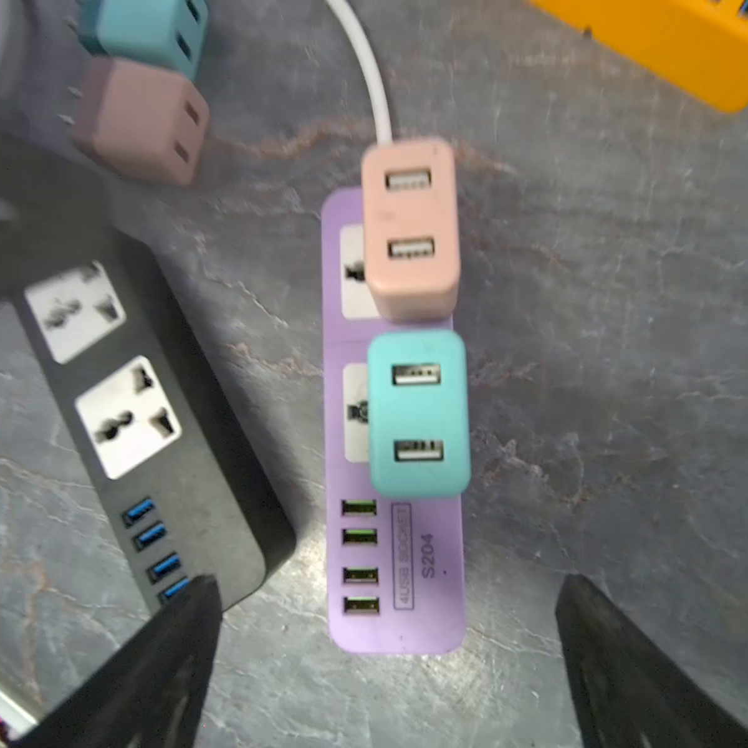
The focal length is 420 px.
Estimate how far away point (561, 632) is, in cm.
9.0
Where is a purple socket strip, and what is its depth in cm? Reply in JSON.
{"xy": [397, 584], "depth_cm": 14.7}
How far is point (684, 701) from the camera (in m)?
0.06
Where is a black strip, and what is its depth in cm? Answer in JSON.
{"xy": [145, 416], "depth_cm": 16.3}
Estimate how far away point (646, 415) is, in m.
0.17
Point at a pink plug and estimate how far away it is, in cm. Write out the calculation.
Location: (410, 225)
Edge pixels: (362, 232), (458, 228)
Size in the image = √((458 − 362)² + (232 − 228)²) = 96 px
True size ≈ 2.5 cm
Depth = focal length × true size / size in the image = 420 × 2.5 / 96 = 10.9 cm
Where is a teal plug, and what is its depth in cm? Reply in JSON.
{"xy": [419, 416], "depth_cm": 10.6}
